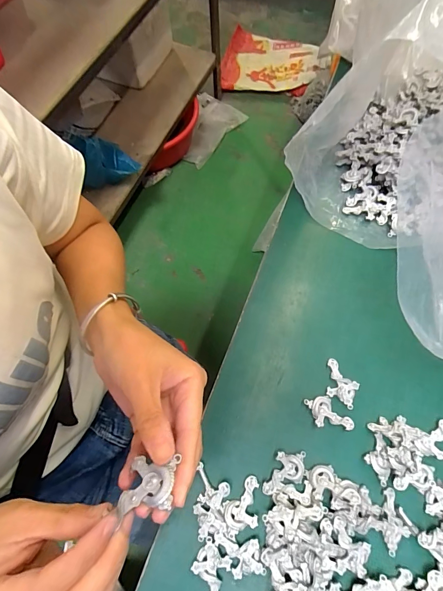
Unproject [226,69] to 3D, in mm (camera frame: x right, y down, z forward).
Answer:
(24, -1119, 1621)

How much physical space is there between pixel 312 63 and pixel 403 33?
4.959ft

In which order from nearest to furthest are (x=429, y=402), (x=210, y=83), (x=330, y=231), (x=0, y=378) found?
(x=0, y=378) < (x=429, y=402) < (x=330, y=231) < (x=210, y=83)

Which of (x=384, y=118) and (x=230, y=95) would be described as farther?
(x=230, y=95)

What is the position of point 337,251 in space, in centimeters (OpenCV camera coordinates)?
(14.6, -5.5, 41.2)

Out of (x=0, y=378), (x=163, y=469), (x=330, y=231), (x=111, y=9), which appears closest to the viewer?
(x=163, y=469)

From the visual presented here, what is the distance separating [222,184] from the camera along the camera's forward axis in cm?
135.0

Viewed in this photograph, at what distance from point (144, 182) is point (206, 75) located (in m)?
0.519

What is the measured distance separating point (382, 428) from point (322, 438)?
0.202 ft

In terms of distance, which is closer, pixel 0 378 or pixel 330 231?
pixel 0 378

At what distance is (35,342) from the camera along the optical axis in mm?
265

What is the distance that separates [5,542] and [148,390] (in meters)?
0.108

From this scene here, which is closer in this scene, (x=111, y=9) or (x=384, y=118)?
(x=384, y=118)

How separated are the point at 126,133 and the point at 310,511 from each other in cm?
129.7

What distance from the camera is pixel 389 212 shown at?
1.387 feet

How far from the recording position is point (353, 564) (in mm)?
280

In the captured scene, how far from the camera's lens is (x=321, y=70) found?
4.656ft

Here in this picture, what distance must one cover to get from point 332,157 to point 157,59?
1.238 metres

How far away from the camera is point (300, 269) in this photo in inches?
15.77

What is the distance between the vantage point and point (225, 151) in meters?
1.408

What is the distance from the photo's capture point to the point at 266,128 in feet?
4.748

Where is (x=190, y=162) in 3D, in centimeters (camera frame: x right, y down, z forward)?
(-13.1, -56.0, 138.0)

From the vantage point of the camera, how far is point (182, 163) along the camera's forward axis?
1.384 metres
